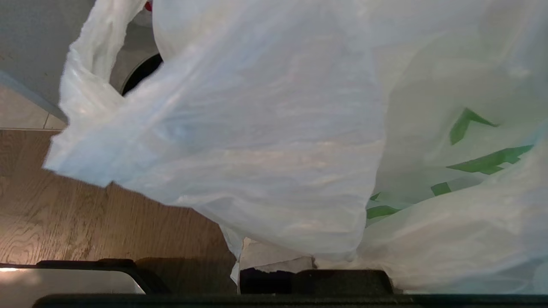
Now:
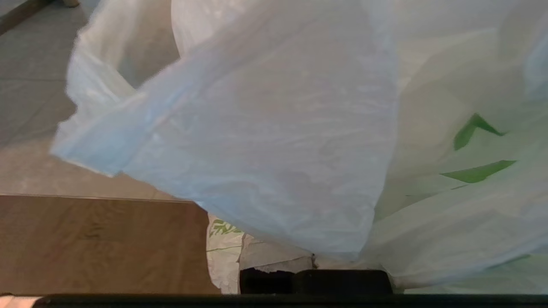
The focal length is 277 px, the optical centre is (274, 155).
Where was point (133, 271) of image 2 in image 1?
[22, 209]
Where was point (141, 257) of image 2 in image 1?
[30, 195]
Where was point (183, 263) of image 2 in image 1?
[75, 200]
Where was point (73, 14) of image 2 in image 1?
out of view
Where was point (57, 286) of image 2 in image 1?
out of view
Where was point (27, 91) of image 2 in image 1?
out of view
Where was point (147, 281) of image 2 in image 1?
[36, 219]
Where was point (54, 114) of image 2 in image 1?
out of view
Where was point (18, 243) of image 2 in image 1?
out of view
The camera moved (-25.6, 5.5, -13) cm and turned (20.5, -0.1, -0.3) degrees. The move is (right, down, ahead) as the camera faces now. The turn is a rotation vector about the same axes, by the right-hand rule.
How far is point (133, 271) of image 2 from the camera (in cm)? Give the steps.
Same point in image 1: (22, 209)
Lens distortion: small
Corrected for the turn = (22, 209) rotated by (-20.5, 0.1, 0.3) degrees = (-15, 323)
Parallax in x = -15 − 133 = -148 px
Pixels from centre = -15 − 274 = -289 px
Depth = (focal length × move right − pixels from centre × move ahead) / parallax = (277 × (-25.6) − (-289) × (-13)) / (-148) = (-7091.2 − 3757) / (-148) = -10848.2 / (-148) = 73.3 cm
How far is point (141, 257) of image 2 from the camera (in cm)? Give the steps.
Same point in image 1: (30, 195)
Lens distortion: small
Corrected for the turn = (30, 195) rotated by (-20.5, 0.1, 0.3) degrees = (-1, 305)
Parallax in x = -1 − 141 = -142 px
Pixels from centre = -1 − 274 = -275 px
Depth = (focal length × move right − pixels from centre × move ahead) / parallax = (277 × (-25.6) − (-275) × (-13)) / (-142) = (-7091.2 − 3575) / (-142) = -10666.2 / (-142) = 75.1 cm
